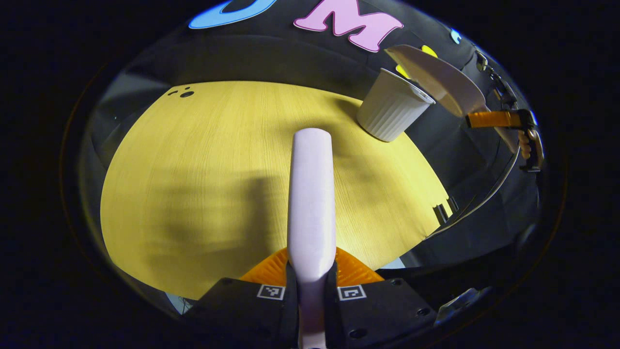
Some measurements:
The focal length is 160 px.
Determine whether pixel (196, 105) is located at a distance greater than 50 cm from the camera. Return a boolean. False
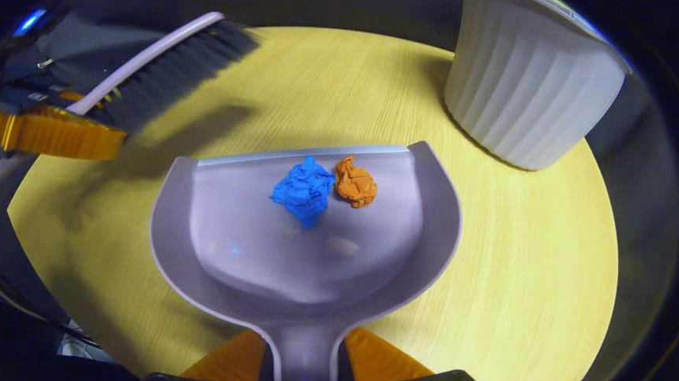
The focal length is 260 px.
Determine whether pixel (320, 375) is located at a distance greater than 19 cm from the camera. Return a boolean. False
